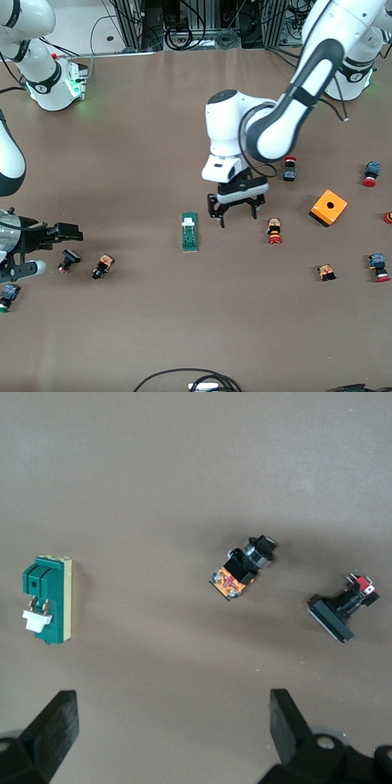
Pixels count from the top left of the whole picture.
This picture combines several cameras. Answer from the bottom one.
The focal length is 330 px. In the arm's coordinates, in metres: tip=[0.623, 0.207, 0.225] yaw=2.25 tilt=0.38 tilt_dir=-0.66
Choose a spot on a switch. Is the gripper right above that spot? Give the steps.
Switch: pixel (49, 598)
Where the gripper would land: (259, 593)
Error right in the image ≈ -0.268 m
Error up in the image ≈ -0.017 m
Image right, in the arm's axes = (cos(yaw), sin(yaw)) = (cos(2.25), sin(2.25)) = (-0.628, 0.778)
Image up, in the arm's axes = (-sin(yaw), cos(yaw)) = (-0.778, -0.628)
Move = error right × image right + error up × image up = -0.268 × (-0.628, 0.778) + (-0.017) × (-0.778, -0.628) = (0.182, -0.198) m
Target = tip + move = (0.623, 0.207) + (0.182, -0.198) = (0.805, 0.009) m
Distance to move = √(0.182² + (-0.198)²) = 0.269 m
Lined up (within 0.02 m)? 0.269 ≥ 0.02, so no
